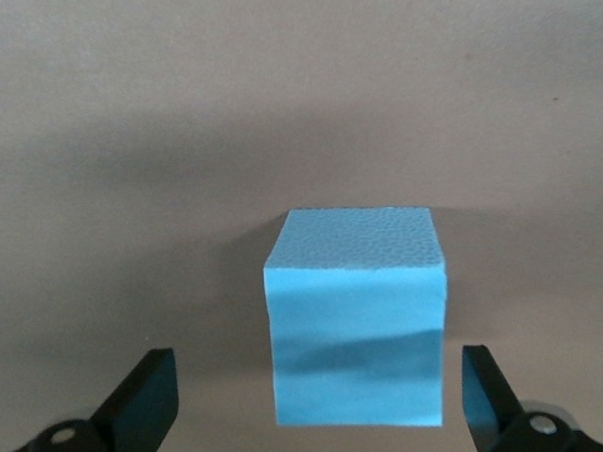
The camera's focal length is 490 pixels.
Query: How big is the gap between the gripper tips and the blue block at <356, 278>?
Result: Close to 3.7 cm.
